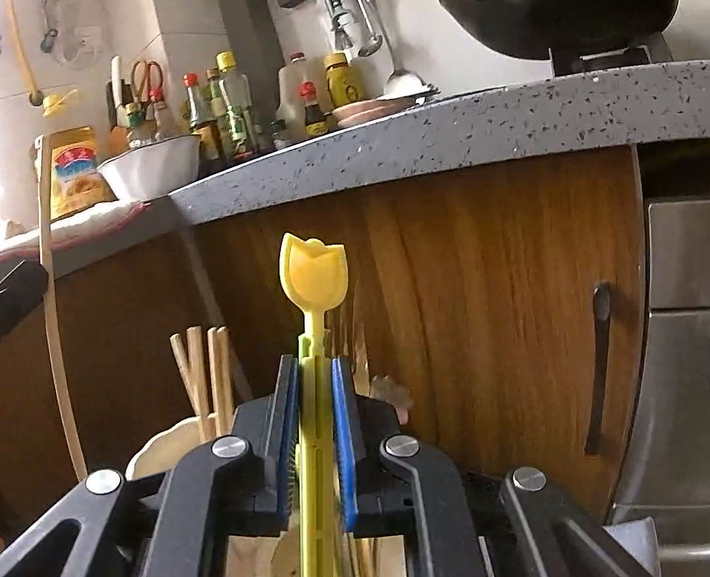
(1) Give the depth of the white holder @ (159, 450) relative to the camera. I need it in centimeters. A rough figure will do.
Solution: 21 cm
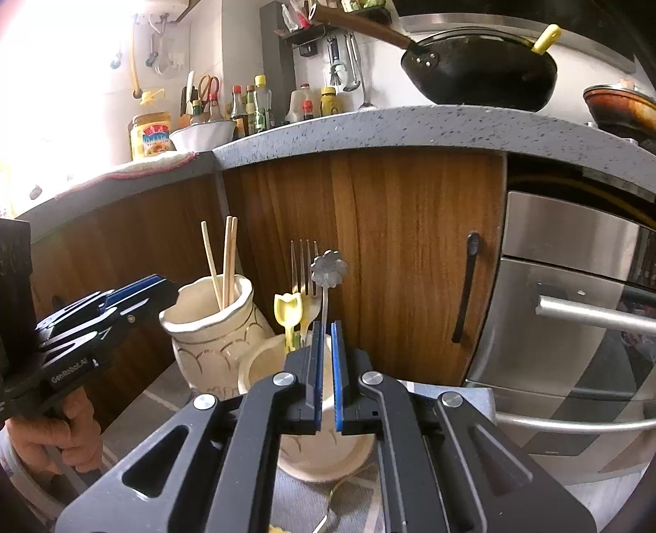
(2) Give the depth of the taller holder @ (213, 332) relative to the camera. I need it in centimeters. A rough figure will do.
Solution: 16 cm
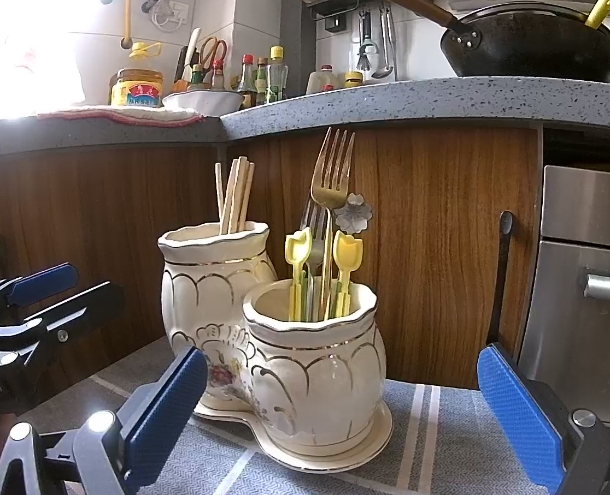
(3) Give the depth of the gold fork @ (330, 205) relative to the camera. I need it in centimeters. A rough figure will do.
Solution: 24 cm
